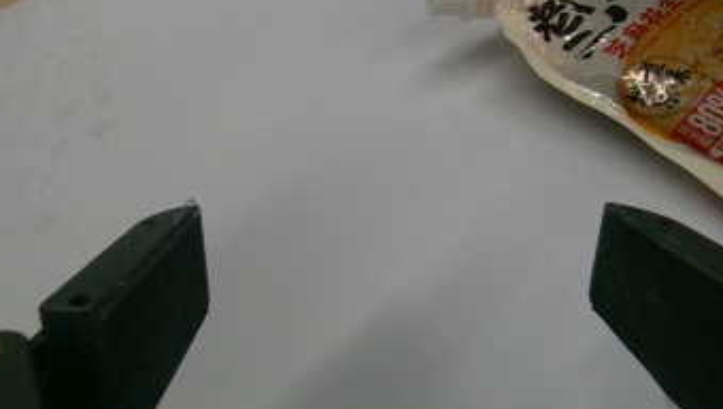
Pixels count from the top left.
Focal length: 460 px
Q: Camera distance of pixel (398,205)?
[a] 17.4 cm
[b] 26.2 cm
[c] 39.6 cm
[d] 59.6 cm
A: [a]
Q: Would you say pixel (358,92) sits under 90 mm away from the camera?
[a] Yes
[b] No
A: [b]
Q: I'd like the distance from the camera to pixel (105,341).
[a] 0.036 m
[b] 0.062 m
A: [b]
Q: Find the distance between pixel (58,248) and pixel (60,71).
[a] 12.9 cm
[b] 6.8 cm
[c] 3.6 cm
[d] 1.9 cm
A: [a]
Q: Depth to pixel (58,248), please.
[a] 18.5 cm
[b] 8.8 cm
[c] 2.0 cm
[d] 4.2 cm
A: [a]
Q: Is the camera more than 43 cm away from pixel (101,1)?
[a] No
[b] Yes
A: [a]
